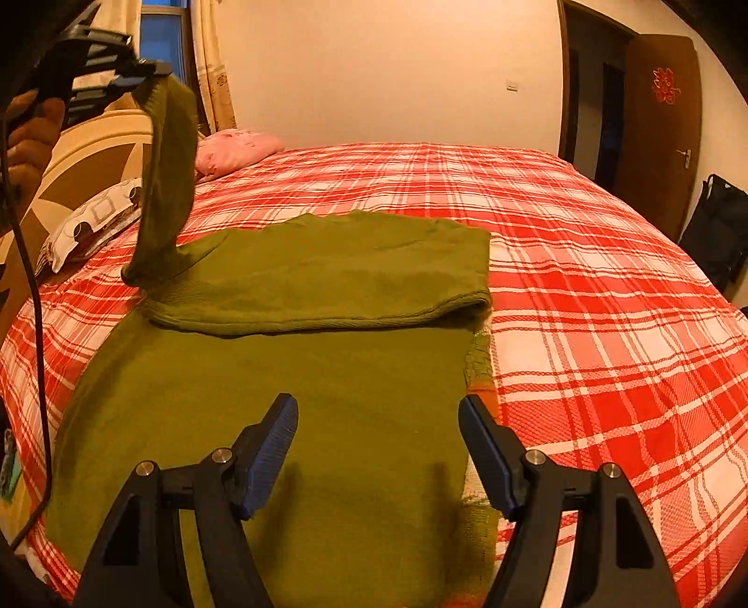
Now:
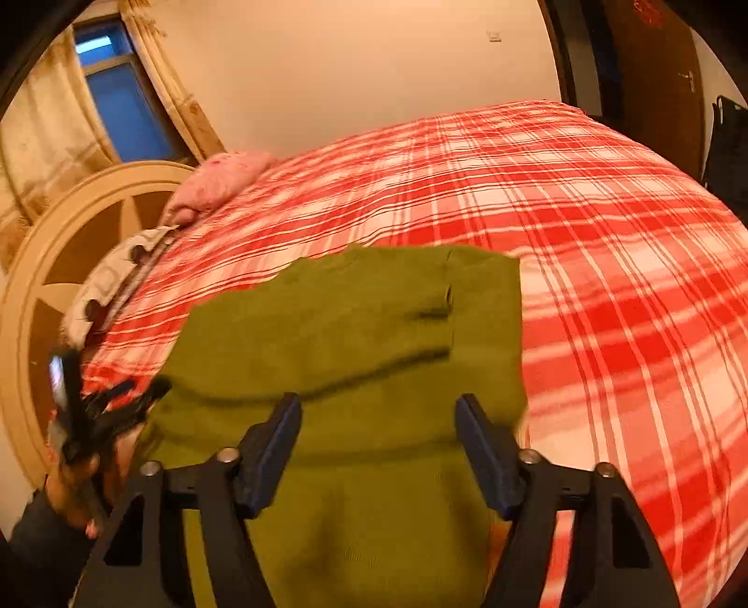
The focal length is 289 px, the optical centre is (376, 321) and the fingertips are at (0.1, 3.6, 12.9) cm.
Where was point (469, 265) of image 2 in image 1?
[451, 230]
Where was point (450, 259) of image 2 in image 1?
[437, 225]
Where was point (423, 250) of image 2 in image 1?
[415, 218]
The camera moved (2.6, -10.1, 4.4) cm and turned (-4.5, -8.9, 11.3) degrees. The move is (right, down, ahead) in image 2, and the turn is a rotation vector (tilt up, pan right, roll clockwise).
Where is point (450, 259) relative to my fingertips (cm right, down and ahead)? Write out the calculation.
Match in image 1: (437, 225)
Lens distortion: too large to triangulate
Estimated depth ≈ 26.8 cm
Right of the camera ≈ 7.2 cm
Down from the camera ≈ -6.1 cm
From the fingertips = (right, down, depth) - fingertips = (7.2, -6.1, 26.8) - (0.1, 3.6, 12.9) = (7.1, -9.7, 13.9) cm
Between the fingers? no
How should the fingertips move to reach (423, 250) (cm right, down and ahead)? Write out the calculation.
Match in image 1: (415, 218)
Lens distortion: too large to triangulate
Estimated depth ≈ 29.4 cm
Right of the camera ≈ 5.0 cm
Down from the camera ≈ -7.5 cm
From the fingertips = (right, down, depth) - fingertips = (5.0, -7.5, 29.4) - (0.1, 3.6, 12.9) = (4.9, -11.1, 16.5) cm
Between the fingers? no
